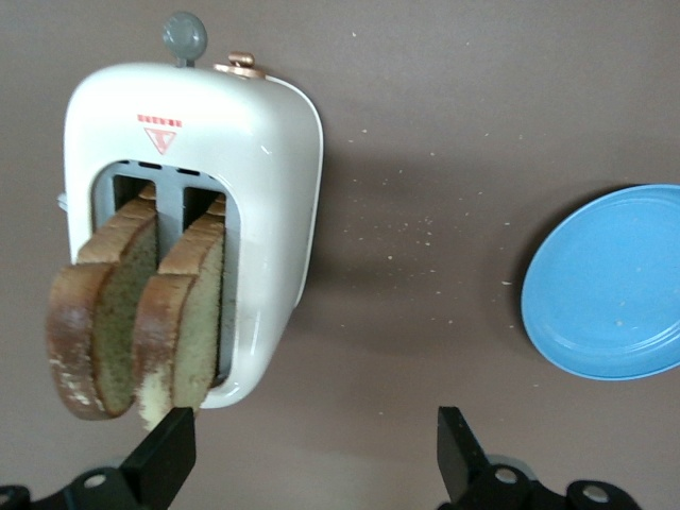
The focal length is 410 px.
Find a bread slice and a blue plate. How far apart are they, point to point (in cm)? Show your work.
Bread slice: at (96, 292), depth ≈ 18.8 cm
Blue plate: at (600, 291), depth ≈ 39.6 cm
Difference in the image plane ≈ 36.3 cm
Depth difference = 39.6 - 18.8 = 20.8 cm
Straight-line distance = √(difference in the image plane² + depth difference²) = √(36.3² + 20.8²) = 41.8 cm
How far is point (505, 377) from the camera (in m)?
0.447
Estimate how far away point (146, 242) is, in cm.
23.2
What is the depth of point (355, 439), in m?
0.494
